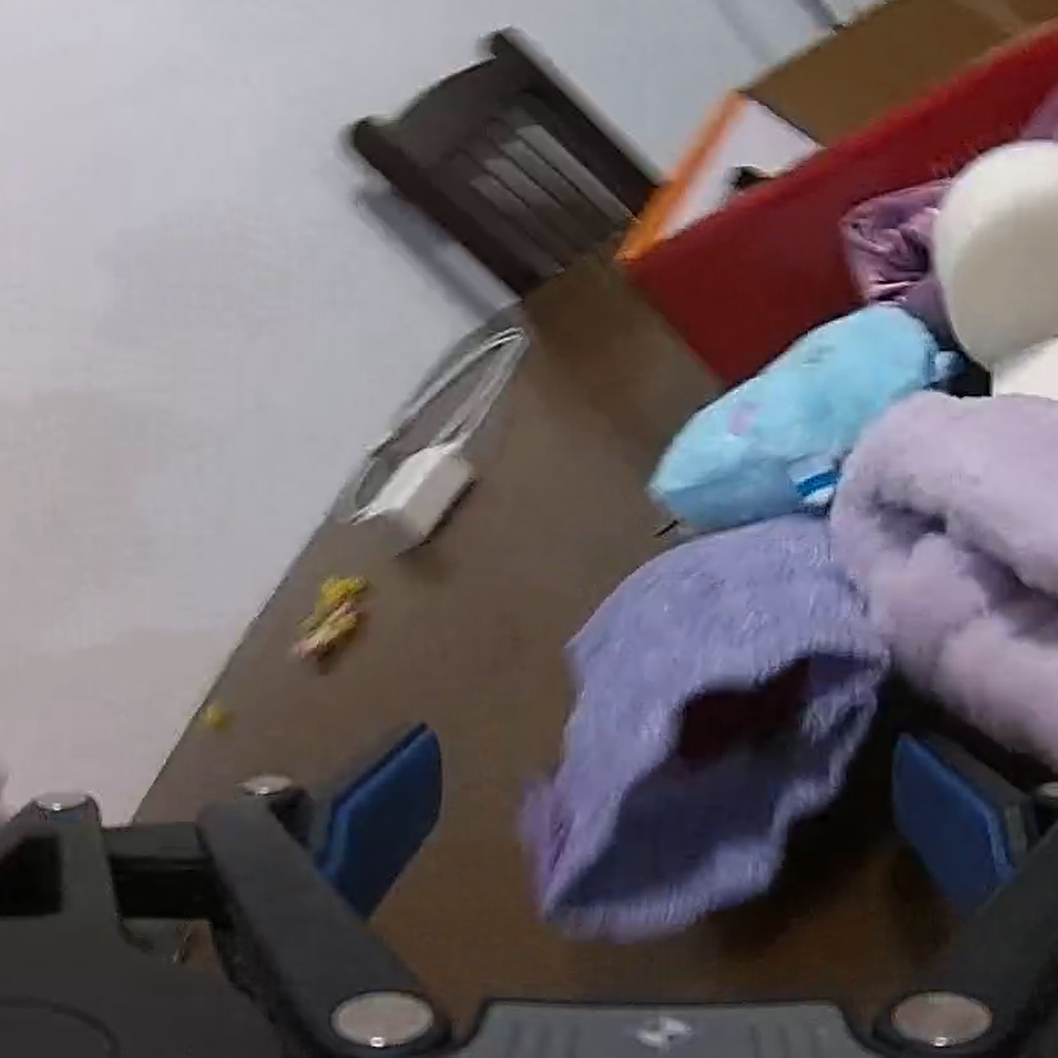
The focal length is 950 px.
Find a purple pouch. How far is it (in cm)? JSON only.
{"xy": [704, 721], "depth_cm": 15.6}
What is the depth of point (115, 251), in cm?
65.3
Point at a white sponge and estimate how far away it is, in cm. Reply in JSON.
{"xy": [1049, 261], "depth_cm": 21.3}
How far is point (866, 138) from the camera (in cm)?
28.4
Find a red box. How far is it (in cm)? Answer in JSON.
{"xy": [1049, 69], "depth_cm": 25.0}
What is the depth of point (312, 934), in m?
0.065
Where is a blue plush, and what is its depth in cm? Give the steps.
Position in the image: (794, 427)
Edges: (683, 527), (919, 318)
Size in the image = sqrt((919 - 683)^2 + (527 - 318)^2) = 315 px
Physical size ≈ 8.7 cm
Depth = focal length * physical size / size in the image = 950 * 8.7 / 315 = 26.2 cm
